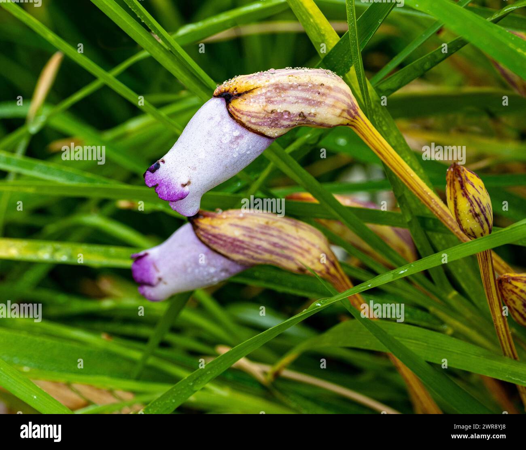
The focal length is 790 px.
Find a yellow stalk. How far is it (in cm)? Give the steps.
Pixel: (412, 180)
Endpoints: (354, 121), (502, 272)
Size in pixels = √((502 - 354)² + (272 - 121)²) = 211 px
Real size ≈ 3.9 cm
Depth = focal length · real size / size in pixels = 790 · 3.9 / 211 = 14.6 cm
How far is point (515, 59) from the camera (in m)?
0.14
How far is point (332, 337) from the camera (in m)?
0.18
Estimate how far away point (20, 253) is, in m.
0.22
